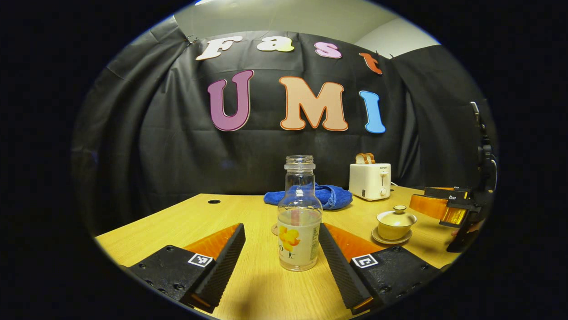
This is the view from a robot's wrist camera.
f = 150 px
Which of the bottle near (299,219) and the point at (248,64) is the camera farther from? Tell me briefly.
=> Probably the point at (248,64).
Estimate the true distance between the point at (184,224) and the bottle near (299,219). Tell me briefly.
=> About 346 mm.
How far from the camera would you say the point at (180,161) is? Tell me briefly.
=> Roughly 608 mm from the viewpoint.
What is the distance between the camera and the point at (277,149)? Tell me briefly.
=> Roughly 658 mm from the viewpoint.
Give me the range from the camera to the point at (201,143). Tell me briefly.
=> Its depth is about 626 mm.
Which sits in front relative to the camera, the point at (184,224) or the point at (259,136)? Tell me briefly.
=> The point at (184,224) is nearer.
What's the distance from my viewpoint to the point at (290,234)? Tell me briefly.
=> Looks like 154 mm.
